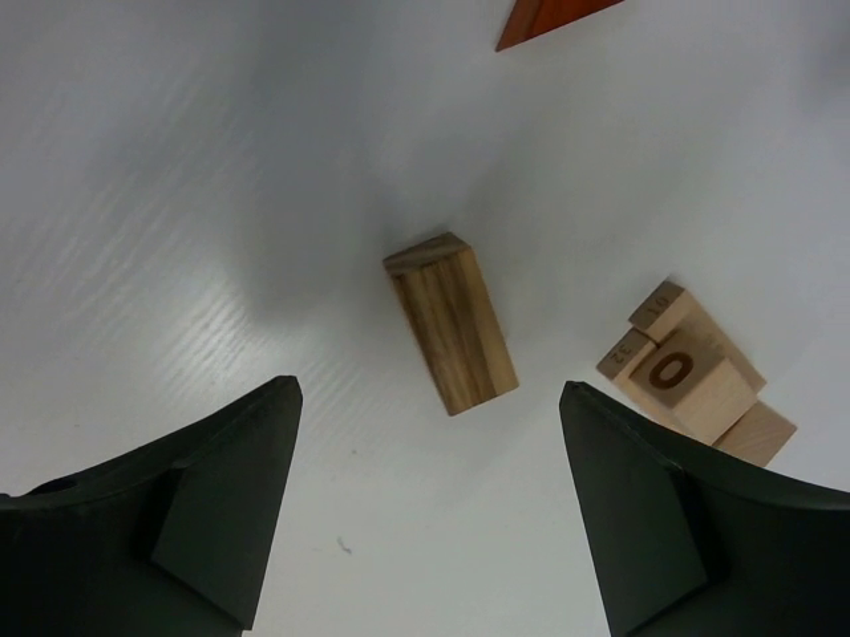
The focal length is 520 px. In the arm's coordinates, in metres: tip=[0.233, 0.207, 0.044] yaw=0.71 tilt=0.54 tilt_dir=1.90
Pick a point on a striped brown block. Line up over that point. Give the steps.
Striped brown block: at (452, 324)
Going straight down, the gripper lands at: (390, 322)
Offset right in the picture: about 0.018 m
Offset up in the picture: about 0.008 m
Picture right, in the arm's axes = (cos(yaw), sin(yaw)) = (cos(0.71), sin(0.71)) = (0.758, 0.652)
Picture up, in the arm's axes = (-sin(yaw), cos(yaw)) = (-0.652, 0.758)
Move = offset right * picture right + offset up * picture up = 0.018 * (0.758, 0.652) + 0.008 * (-0.652, 0.758) = (0.008, 0.018) m
Target = tip + move = (0.233, 0.207) + (0.008, 0.018) = (0.241, 0.225) m
Distance to move = sqrt(0.008^2 + 0.018^2) = 0.01970 m
Lined up to begin with (within 0.02 m)? 0.01970 < 0.02, so yes
